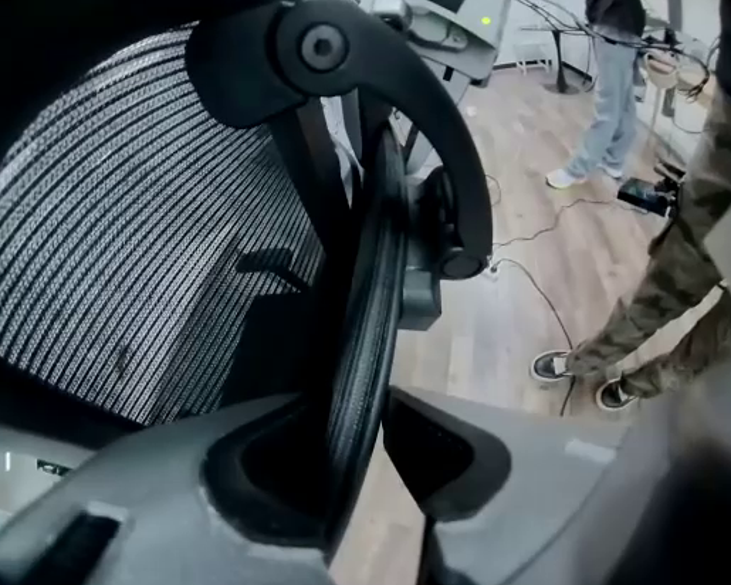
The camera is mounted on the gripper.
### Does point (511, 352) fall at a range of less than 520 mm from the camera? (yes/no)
No

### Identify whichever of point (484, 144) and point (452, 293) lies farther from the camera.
Point (484, 144)

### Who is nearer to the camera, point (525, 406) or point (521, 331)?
Point (525, 406)

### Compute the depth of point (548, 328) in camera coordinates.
739 mm

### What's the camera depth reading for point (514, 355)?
763 mm

